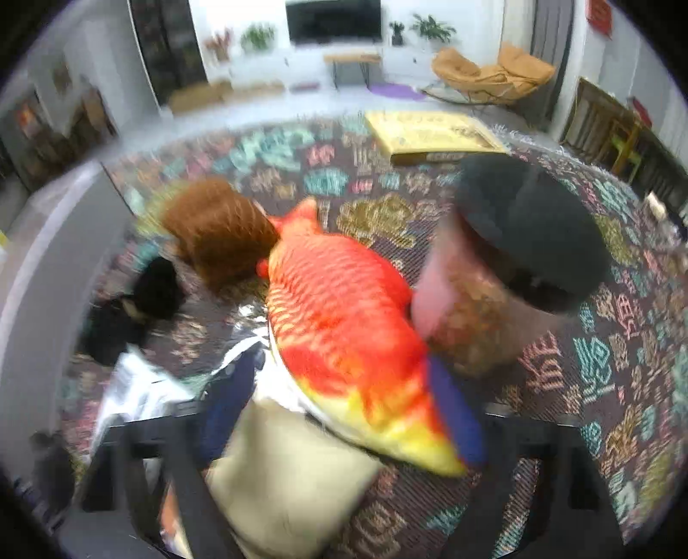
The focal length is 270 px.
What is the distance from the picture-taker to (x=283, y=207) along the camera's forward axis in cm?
27.0

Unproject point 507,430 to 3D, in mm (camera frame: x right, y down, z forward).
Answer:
(52, 45, 62)

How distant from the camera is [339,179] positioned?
11.43 inches

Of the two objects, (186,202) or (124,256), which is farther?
(124,256)

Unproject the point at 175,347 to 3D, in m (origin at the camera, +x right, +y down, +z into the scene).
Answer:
(-0.140, 0.053, 0.189)

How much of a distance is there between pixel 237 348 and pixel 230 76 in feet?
10.12

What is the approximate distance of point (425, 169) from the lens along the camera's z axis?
0.30 m

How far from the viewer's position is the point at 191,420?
64 millimetres

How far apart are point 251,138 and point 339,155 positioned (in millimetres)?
169

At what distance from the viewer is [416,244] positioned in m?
0.23

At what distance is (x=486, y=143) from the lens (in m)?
0.30

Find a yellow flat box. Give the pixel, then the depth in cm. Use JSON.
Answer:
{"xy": [434, 135], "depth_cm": 31.0}

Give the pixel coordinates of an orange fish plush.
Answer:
[344,323]

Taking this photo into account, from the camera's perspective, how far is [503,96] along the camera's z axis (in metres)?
1.19

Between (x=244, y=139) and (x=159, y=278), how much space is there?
0.30 m

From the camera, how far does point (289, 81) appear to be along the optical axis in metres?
2.06

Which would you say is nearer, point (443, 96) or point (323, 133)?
point (323, 133)

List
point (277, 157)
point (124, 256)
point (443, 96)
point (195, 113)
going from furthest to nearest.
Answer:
1. point (195, 113)
2. point (443, 96)
3. point (277, 157)
4. point (124, 256)

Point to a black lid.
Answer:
(508,267)

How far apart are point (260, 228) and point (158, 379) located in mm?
140
